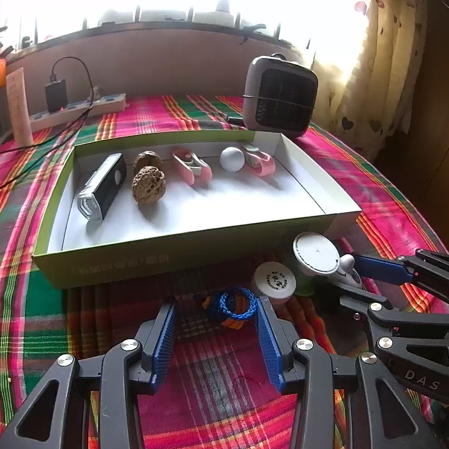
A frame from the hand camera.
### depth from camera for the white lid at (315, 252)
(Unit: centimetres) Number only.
13.0

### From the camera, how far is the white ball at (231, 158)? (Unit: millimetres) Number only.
215

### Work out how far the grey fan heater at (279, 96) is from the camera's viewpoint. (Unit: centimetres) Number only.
27.4

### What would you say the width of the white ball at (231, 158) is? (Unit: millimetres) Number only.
26

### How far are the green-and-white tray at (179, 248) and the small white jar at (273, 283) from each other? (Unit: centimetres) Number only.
5.8

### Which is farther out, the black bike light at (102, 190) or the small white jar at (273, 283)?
black bike light

